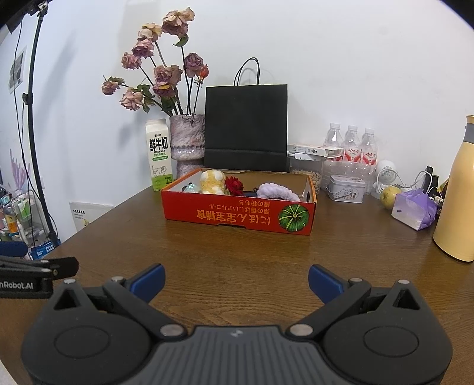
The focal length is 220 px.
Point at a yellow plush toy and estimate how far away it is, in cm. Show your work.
Position in the image: (212, 182)
Edges: (200, 182), (225, 182)
Span in pixels = 225 - 200 = 25 px
Actual span ≈ 5.6 cm
Distance from the camera = focal length * actual span / span in pixels = 220 * 5.6 / 25 = 49.3 cm
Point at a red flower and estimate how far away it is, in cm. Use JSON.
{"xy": [235, 185], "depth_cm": 49.1}
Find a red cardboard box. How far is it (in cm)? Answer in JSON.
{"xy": [237, 215], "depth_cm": 43.4}
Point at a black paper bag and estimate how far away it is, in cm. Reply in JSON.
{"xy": [246, 127], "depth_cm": 60.0}
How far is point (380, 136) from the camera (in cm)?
60.0
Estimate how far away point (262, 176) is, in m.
0.615
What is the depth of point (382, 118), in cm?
57.4
